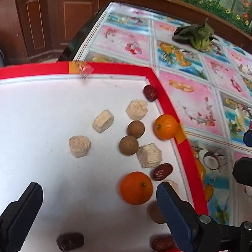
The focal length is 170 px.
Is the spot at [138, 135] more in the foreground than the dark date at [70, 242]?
no
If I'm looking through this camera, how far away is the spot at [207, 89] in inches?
13.0 inches
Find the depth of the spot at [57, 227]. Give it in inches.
5.3 inches
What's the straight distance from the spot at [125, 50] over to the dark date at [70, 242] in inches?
14.0 inches
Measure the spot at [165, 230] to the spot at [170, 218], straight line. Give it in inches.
3.9 inches
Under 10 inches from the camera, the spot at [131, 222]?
yes
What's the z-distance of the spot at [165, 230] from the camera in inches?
6.3 inches
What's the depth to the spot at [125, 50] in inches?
13.6 inches
